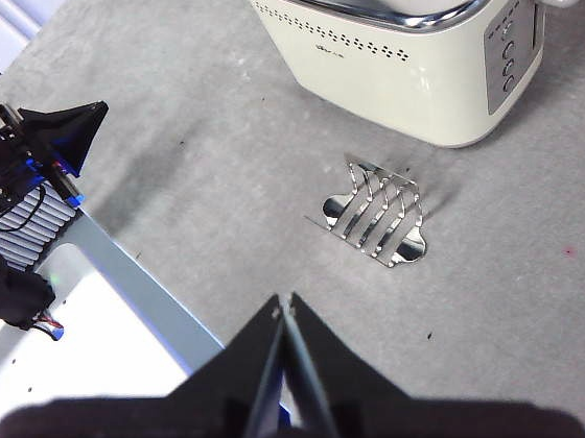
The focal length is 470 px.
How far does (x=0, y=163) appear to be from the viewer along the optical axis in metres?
0.452

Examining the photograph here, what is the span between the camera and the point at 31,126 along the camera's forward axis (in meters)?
0.477

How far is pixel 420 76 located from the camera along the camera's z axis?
36.3 cm

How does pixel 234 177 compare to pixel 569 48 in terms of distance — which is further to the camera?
pixel 234 177

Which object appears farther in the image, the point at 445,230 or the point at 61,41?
the point at 61,41

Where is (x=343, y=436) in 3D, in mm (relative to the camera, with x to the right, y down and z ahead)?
(7, 31, 67)

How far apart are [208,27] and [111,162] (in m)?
0.240

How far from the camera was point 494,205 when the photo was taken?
1.404 feet

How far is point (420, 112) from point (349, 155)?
80 mm

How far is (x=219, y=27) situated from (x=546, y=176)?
1.568 ft

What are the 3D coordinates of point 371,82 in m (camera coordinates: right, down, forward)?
(0.069, -0.120, 0.415)

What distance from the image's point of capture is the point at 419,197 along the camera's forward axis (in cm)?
45.9

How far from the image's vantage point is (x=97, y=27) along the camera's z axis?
2.609ft

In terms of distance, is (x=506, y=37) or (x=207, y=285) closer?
(x=506, y=37)

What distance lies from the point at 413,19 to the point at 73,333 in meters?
0.497

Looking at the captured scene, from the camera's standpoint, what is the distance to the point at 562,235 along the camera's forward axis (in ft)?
1.304

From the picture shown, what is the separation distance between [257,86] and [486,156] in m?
0.295

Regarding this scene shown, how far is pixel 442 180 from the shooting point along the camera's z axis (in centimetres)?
45.6

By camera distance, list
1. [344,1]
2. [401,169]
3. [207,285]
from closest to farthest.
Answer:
[344,1] < [401,169] < [207,285]

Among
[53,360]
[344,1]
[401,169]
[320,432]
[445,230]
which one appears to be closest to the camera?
[320,432]

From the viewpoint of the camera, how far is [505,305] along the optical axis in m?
0.394

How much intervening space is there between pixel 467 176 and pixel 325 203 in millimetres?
141

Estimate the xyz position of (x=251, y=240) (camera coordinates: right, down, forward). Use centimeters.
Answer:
(-4.5, 2.3, 51.3)
